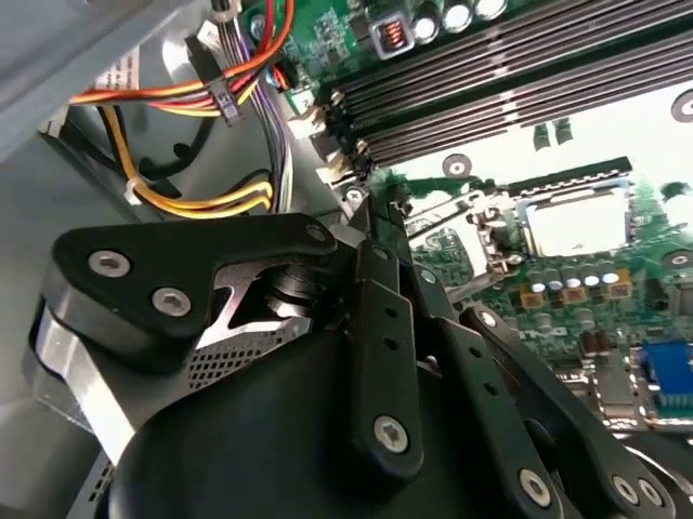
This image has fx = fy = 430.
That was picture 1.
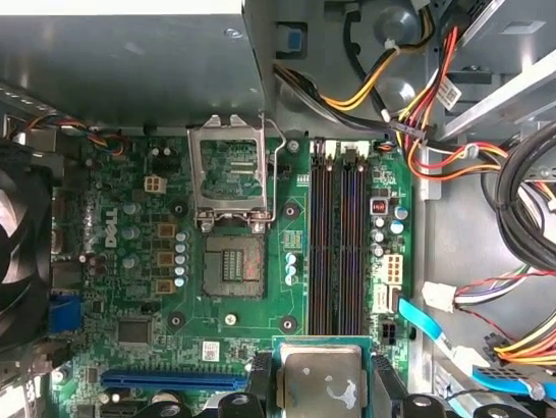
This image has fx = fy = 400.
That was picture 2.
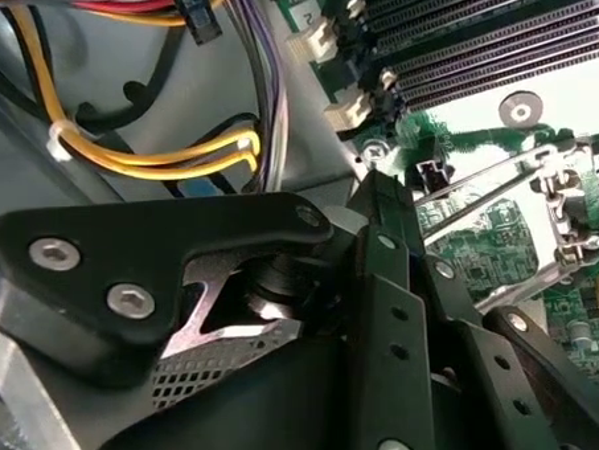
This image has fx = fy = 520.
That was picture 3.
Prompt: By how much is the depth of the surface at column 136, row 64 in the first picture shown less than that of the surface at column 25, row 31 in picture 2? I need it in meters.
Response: 0.029 metres

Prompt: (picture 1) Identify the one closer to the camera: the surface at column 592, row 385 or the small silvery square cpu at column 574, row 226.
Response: the small silvery square cpu at column 574, row 226

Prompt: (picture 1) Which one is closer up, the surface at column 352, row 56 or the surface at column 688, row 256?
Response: the surface at column 352, row 56

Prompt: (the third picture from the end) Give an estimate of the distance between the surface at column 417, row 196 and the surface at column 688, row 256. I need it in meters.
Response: 0.115 metres

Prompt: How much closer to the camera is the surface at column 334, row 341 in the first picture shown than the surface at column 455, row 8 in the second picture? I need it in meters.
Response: 0.150 metres

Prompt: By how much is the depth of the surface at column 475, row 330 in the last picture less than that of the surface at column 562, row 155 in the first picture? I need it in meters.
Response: 0.057 metres

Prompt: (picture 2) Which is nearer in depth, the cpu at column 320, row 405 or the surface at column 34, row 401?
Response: the cpu at column 320, row 405

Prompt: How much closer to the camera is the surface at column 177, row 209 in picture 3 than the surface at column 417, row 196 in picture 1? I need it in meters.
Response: 0.082 metres

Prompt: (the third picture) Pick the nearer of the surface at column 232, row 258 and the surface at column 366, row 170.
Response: the surface at column 232, row 258

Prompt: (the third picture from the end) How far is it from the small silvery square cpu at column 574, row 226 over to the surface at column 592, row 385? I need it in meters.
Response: 0.125 metres

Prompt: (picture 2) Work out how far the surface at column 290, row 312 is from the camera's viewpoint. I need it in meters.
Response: 0.266 metres

